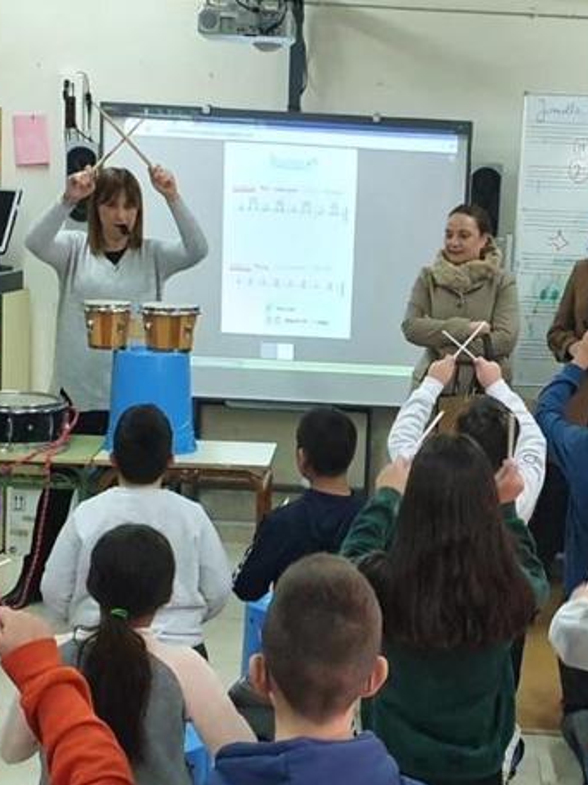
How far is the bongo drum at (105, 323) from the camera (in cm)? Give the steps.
Edges: (109, 300), (109, 351)
Physical size ≈ 15.2 cm
Size in the image = 351 − 300 = 51 px
Focal length ≈ 1370 px
Distance = focal length × physical size ÷ size in the image = 1370 × 15.2 ÷ 51 = 408.3 cm
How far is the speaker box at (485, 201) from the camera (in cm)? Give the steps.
Edges: (492, 166), (488, 232)
Physical size ≈ 28.2 cm
Size in the image = √((492 − 488)² + (232 − 166)²) = 66 px
Distance = focal length × physical size ÷ size in the image = 1370 × 28.2 ÷ 66 = 585.4 cm
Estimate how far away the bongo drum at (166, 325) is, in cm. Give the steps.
Edges: (140, 314), (199, 314)
Physical size ≈ 17.8 cm
Size in the image = 199 − 140 = 59 px
Distance = focal length × physical size ÷ size in the image = 1370 × 17.8 ÷ 59 = 413.3 cm
